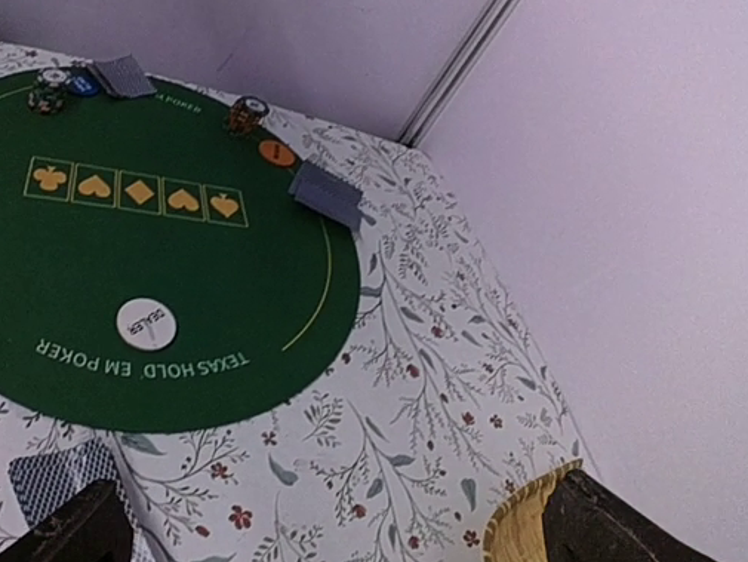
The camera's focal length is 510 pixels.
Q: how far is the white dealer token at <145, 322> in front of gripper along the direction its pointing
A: It's 24.9 cm.
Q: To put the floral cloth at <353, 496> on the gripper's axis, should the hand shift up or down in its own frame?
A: For pointing at the floral cloth at <353, 496>, the required vertical shift in the end effector's frame is down.
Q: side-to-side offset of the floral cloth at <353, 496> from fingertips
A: Should be 1.6 cm right.
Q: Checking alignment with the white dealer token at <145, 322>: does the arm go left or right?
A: It's left for the white dealer token at <145, 322>.
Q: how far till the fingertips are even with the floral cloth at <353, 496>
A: About 18.0 cm, forward only.
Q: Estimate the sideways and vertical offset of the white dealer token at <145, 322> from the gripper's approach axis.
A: The gripper should go 14.3 cm left and 11.8 cm down.
